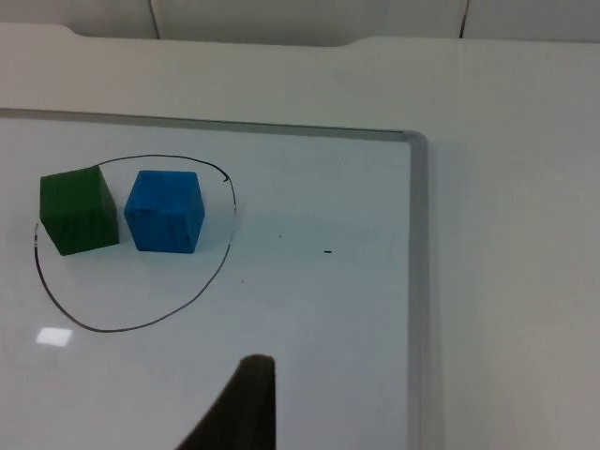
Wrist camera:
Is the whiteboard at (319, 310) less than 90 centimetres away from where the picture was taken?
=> yes
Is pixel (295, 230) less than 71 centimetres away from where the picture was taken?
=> yes
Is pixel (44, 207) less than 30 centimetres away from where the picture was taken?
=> no
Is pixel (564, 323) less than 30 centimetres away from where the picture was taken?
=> no
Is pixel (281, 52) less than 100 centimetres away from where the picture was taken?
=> yes
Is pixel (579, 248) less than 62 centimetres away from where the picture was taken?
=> yes
